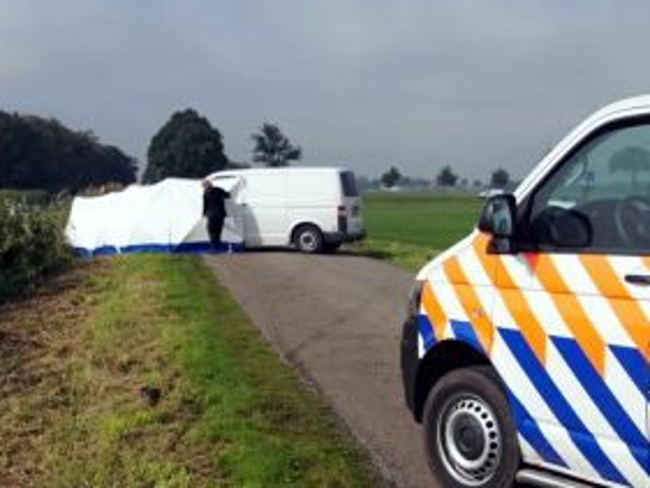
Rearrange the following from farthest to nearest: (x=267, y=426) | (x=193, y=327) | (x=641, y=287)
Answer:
(x=193, y=327), (x=267, y=426), (x=641, y=287)

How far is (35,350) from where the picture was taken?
9.88 metres

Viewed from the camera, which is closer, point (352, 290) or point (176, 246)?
point (352, 290)

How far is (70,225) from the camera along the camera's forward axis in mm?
23753

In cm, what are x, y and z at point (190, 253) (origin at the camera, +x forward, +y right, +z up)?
(2316, -331, -22)

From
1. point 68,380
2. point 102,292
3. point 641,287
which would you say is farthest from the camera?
point 102,292

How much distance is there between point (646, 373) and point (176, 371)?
4.98 metres

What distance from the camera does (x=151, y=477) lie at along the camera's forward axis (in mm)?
5519

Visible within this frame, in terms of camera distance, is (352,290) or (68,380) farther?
(352,290)

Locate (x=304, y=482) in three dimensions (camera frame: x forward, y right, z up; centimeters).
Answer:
(545, -12, -136)

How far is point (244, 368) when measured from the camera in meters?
8.60

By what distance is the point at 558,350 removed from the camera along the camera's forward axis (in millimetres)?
4592

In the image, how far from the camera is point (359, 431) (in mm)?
6797

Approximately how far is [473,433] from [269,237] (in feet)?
63.2

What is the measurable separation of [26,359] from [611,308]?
668 cm

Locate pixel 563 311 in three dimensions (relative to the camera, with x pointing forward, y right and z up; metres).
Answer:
(4.57, 1.14, -0.32)

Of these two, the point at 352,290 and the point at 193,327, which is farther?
the point at 352,290

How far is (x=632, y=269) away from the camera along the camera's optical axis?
423 cm

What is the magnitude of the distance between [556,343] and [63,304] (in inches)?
403

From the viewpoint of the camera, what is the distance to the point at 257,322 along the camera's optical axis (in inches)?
470

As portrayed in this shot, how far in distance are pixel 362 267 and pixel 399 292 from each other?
184 inches

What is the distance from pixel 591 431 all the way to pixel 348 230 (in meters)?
19.9

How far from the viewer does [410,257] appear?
23395mm
